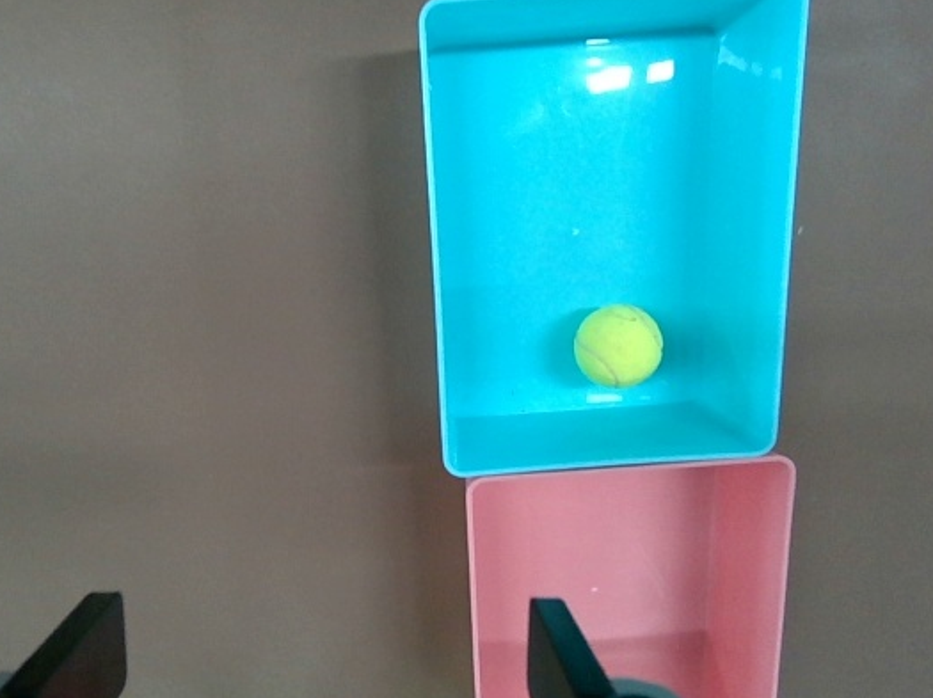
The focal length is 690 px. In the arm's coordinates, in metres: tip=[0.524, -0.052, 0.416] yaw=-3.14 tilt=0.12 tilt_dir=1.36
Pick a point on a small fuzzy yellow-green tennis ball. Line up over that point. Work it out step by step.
Small fuzzy yellow-green tennis ball: at (619, 334)
Where the gripper would land: (371, 320)
Gap right in the image ≈ 0.188 m
Gap up in the image ≈ -0.003 m
Image right, in the arm's axes = (cos(yaw), sin(yaw)) = (cos(-3.14), sin(-3.14)) = (-1.000, -0.002)
Image up, in the arm's axes = (-sin(yaw), cos(yaw)) = (0.002, -1.000)
Move = gap right × image right + gap up × image up = 0.188 × (-1.000, -0.002) + (-0.003) × (0.002, -1.000) = (-0.188, 0.003) m
Goal = tip + move = (0.524, -0.052) + (-0.188, 0.003) = (0.336, -0.049) m
Length of the move = √((-0.188)² + 0.003²) = 0.188 m
Lined up before the move (within 0.02 m)? 0.188 ≥ 0.02, so no
